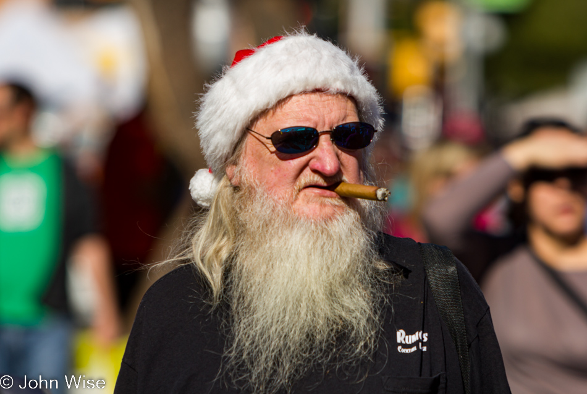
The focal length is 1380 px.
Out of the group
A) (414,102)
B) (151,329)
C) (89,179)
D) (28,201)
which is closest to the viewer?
(151,329)

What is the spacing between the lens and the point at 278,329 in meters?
4.43

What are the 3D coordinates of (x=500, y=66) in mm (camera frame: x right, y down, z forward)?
(7725, -4873, 51719)

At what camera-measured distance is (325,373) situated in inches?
163

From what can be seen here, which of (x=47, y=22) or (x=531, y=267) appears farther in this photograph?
(x=47, y=22)

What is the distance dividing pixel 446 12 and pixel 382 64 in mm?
2692

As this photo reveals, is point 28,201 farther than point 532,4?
No

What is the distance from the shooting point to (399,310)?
436cm

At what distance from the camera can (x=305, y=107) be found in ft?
15.3

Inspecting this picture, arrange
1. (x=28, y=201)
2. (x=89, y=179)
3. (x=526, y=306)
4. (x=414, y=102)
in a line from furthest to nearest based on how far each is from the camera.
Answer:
(x=414, y=102) → (x=89, y=179) → (x=28, y=201) → (x=526, y=306)

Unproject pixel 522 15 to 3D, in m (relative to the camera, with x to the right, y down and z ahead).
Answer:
(7.83, -6.21, 47.31)

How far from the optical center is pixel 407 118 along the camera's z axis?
1650 inches

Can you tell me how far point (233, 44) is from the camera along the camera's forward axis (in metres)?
16.0

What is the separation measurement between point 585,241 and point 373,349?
2.99m

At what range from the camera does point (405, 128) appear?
41437 mm

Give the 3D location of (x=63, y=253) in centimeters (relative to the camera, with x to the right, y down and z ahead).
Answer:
(-162, 40, 973)

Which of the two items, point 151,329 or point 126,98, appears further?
point 126,98

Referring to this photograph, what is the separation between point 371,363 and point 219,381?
18.4 inches

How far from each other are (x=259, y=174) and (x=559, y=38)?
42214mm

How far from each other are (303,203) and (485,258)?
263 centimetres

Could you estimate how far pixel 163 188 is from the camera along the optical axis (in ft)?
44.3

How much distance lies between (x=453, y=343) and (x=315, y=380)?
437mm

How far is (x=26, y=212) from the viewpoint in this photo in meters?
9.51
